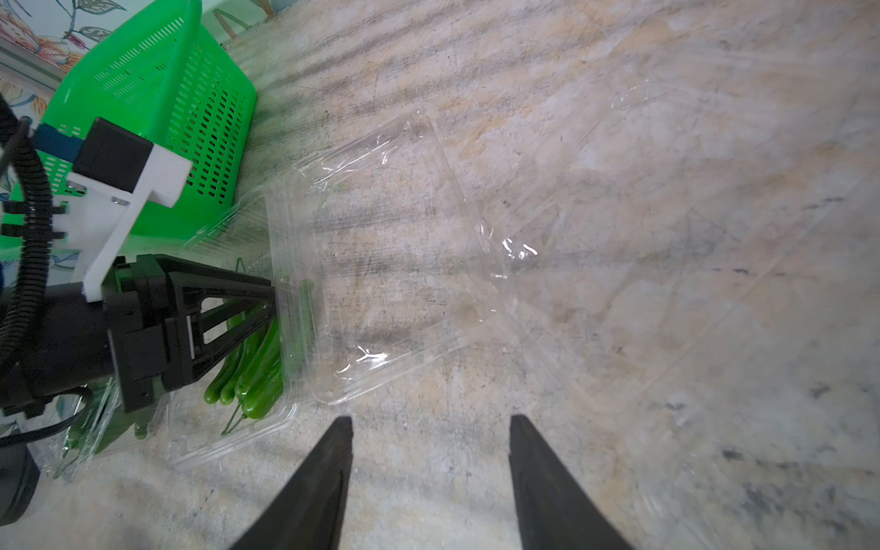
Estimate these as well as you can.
tcp to the bright green perforated plastic basket seen at column 184, row 69 along the approach axis, how far
In meters, please.
0.266 m
Estimate the sideways and vertical offset of the bright green perforated plastic basket seen at column 184, row 69 from the gripper's line of sight. In meters, please.
0.231 m to the left and 0.110 m up
